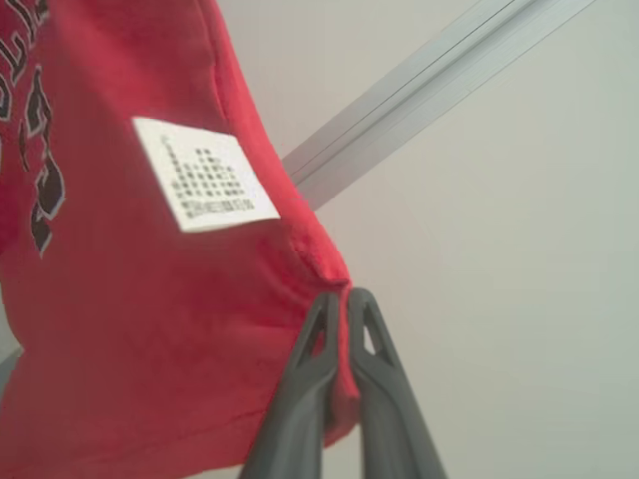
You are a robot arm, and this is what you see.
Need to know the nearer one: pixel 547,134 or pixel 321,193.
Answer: Pixel 547,134
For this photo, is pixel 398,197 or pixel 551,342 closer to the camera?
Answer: Pixel 551,342
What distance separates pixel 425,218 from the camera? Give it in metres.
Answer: Around 0.339 meters
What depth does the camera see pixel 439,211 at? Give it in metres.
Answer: Around 0.336 meters
